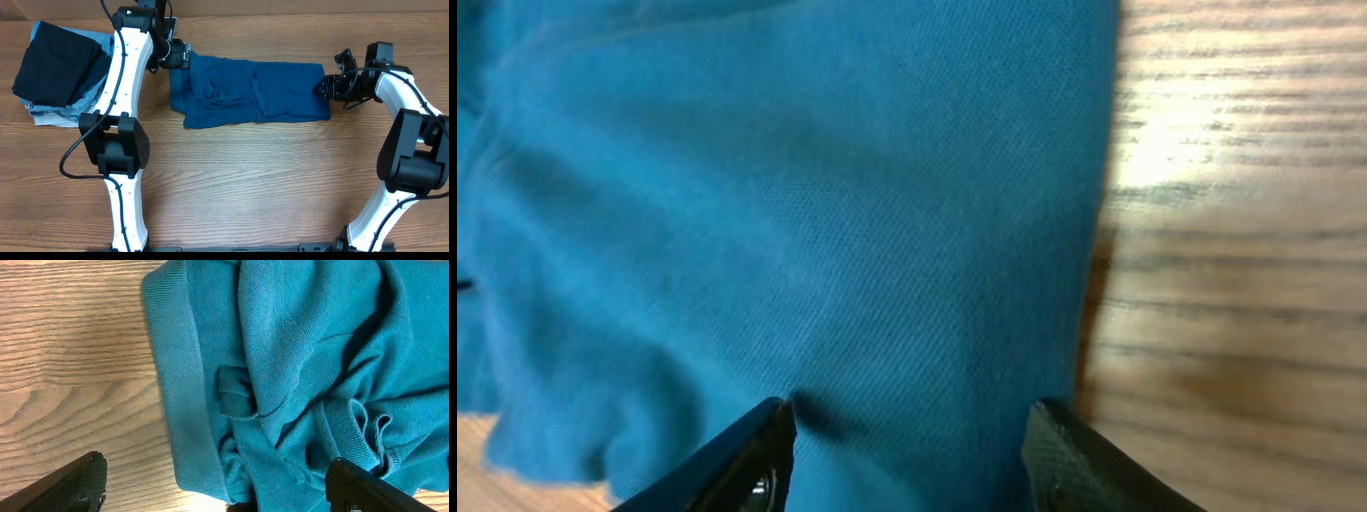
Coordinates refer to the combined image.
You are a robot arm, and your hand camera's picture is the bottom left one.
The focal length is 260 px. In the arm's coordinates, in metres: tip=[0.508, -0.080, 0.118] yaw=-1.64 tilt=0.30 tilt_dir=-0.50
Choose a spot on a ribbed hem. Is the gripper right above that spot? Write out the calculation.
Ribbed hem: at (193, 389)
Spot straight below the gripper: (199, 391)
Gap right in the picture: about -0.004 m
Gap up in the picture: about 0.002 m
Picture right, in the arm's axes = (cos(yaw), sin(yaw)) = (cos(-1.64), sin(-1.64)) = (-0.069, -0.998)
Picture up, in the arm's axes = (-sin(yaw), cos(yaw)) = (0.998, -0.069)
Move = gap right * picture right + gap up * picture up = -0.004 * (-0.069, -0.998) + 0.002 * (0.998, -0.069) = (0.002, 0.004) m
Goal = tip + move = (0.508, -0.080) + (0.002, 0.004) = (0.510, -0.076) m
Distance to move = sqrt(0.002^2 + 0.004^2) = 0.004 m
Lined up (within 0.02 m)? 0.004 < 0.02, so yes
